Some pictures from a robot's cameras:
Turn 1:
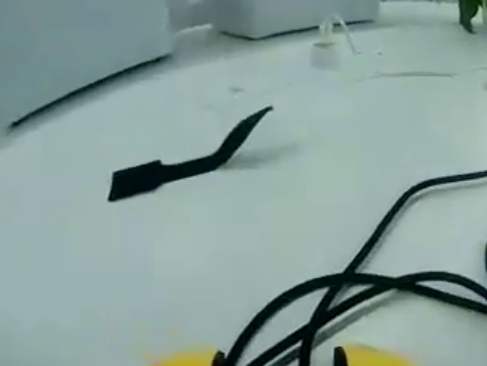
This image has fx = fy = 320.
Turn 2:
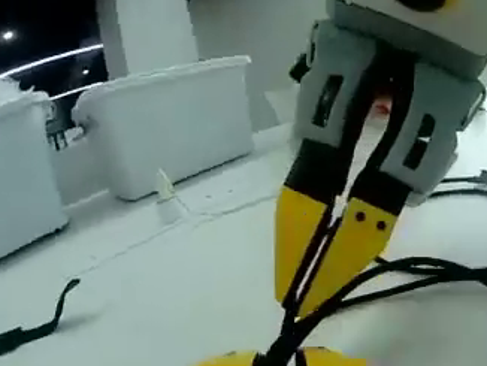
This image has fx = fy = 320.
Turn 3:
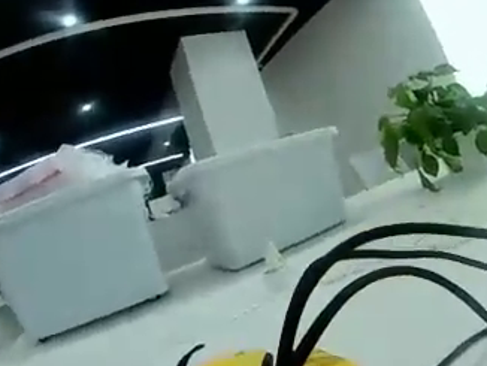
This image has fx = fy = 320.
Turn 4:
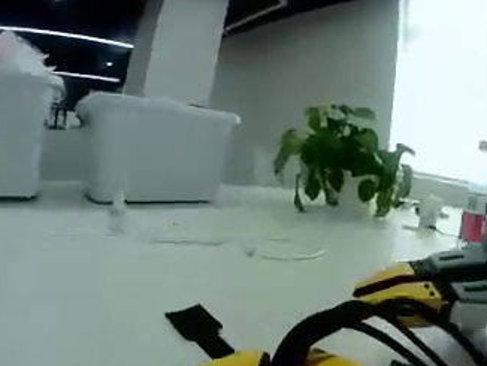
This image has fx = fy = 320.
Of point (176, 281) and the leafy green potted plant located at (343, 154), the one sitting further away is the leafy green potted plant located at (343, 154).
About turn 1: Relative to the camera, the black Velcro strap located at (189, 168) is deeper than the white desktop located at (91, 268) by 63 millimetres.
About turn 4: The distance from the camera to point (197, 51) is 2949 millimetres.
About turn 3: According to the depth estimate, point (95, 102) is 3938 millimetres from the camera.
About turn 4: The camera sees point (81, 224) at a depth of 485 millimetres.
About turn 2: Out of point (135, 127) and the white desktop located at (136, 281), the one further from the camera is point (135, 127).
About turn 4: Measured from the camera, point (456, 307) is 161 millimetres away.
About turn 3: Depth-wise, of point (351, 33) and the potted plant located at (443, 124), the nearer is the potted plant located at (443, 124).
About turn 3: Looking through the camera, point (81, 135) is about 4509 millimetres away.
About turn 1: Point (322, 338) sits 123 millimetres from the camera.
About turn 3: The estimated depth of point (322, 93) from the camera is 3471 millimetres.
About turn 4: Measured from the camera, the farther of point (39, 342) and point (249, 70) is point (249, 70).
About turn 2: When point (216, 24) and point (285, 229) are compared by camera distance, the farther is point (216, 24).
